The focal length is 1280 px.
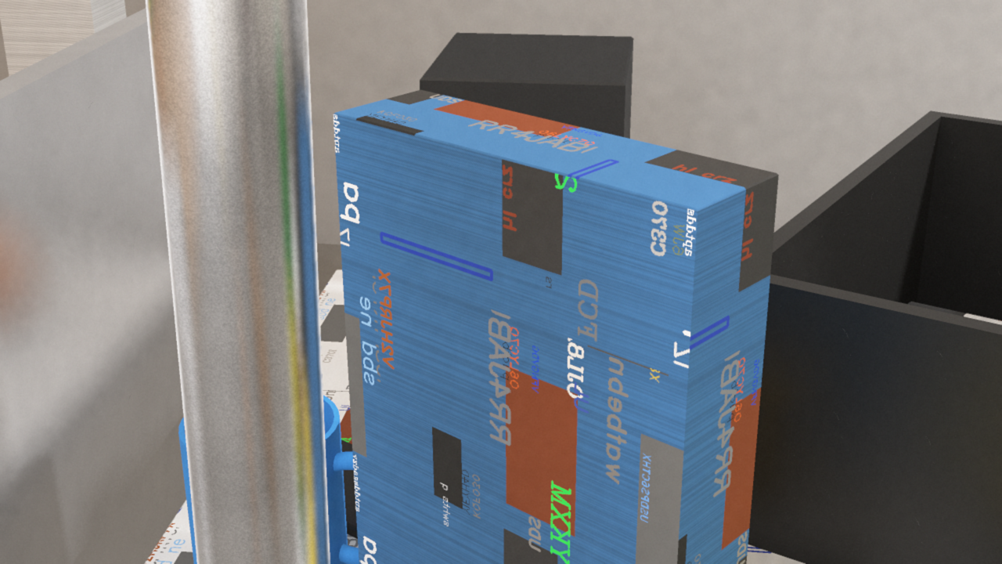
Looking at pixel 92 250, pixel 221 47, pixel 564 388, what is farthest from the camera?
pixel 92 250

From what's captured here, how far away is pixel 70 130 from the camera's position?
0.77m

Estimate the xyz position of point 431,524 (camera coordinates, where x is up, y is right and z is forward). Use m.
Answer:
(-0.118, -0.034, 0.625)

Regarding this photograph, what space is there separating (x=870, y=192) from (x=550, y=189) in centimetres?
44.6

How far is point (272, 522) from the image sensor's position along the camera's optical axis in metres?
0.41

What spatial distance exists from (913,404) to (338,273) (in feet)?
2.00

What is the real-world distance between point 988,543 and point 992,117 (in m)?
2.50

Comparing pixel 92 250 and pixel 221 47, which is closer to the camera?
pixel 221 47

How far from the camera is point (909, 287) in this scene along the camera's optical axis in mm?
1038

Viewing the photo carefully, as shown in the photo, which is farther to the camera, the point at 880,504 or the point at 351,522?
the point at 351,522

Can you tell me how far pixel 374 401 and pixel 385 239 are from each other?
0.09m

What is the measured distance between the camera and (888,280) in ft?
3.20

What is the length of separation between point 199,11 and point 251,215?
5.9 cm

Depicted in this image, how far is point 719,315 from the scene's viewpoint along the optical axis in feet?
1.62

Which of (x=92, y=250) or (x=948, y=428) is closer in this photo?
(x=948, y=428)

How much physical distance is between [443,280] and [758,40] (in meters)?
2.57

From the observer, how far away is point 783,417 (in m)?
0.72

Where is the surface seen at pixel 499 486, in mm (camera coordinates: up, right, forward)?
(-93, -1, 582)

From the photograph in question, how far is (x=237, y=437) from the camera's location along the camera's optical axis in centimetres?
39.3

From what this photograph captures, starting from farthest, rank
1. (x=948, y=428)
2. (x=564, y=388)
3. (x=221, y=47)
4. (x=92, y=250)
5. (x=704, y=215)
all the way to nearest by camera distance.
(x=92, y=250) > (x=948, y=428) > (x=564, y=388) > (x=704, y=215) > (x=221, y=47)

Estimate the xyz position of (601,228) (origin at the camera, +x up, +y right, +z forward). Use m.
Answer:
(0.021, 0.039, 0.494)

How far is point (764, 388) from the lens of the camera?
72.5cm

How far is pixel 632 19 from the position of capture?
3.03 meters
